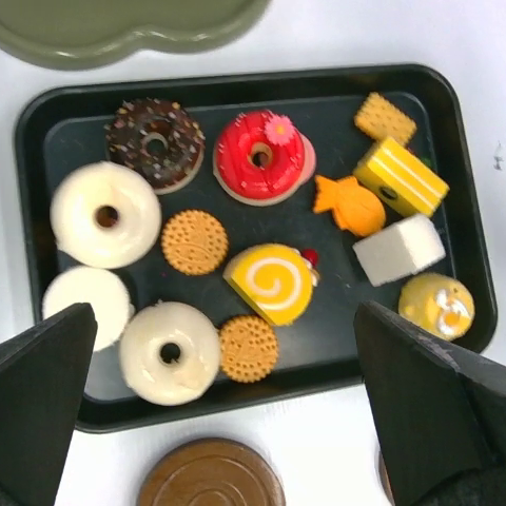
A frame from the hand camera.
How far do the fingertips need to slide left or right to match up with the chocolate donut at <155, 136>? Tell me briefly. Just about 2.0 inches to the left.
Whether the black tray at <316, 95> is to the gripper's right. yep
